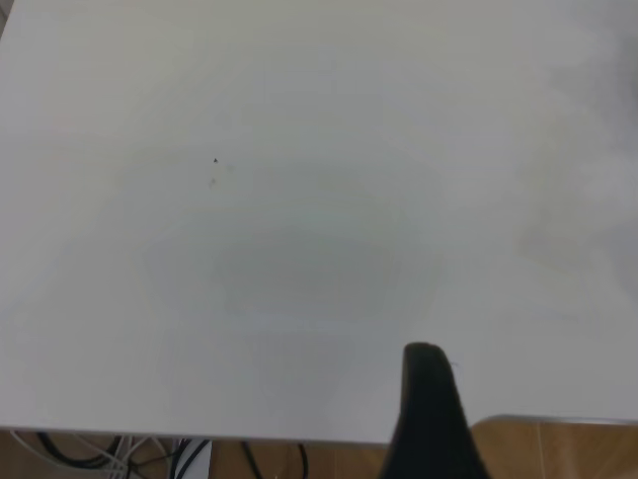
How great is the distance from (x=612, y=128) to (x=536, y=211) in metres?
0.124

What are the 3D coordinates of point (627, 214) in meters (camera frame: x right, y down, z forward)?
(0.268, -0.022, 0.541)

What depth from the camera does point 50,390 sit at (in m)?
0.455

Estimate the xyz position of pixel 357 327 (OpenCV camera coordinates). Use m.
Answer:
(0.031, 0.069, 0.485)

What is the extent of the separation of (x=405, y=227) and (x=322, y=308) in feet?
0.337

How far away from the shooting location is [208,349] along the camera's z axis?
473mm

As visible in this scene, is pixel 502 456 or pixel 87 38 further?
pixel 502 456

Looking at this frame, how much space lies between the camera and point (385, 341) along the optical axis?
1.577 feet

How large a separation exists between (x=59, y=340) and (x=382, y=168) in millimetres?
298

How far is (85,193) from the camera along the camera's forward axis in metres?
0.528

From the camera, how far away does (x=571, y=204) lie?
544mm

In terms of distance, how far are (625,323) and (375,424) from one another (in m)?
0.467

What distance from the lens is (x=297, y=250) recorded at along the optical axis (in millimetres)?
513

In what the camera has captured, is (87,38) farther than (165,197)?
Yes

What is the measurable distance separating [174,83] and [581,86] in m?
0.388

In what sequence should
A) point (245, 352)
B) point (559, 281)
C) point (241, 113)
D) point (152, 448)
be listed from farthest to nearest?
point (152, 448), point (241, 113), point (559, 281), point (245, 352)

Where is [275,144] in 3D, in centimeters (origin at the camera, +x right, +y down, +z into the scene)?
(-3.9, -8.6, 55.8)

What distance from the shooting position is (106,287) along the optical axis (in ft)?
1.613

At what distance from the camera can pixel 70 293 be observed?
488 mm

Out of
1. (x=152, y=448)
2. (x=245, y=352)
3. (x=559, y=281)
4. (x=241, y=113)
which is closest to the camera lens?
(x=245, y=352)

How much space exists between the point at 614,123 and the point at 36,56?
54.3cm

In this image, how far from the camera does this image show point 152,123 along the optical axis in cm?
56.3

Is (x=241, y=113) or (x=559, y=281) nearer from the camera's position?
(x=559, y=281)
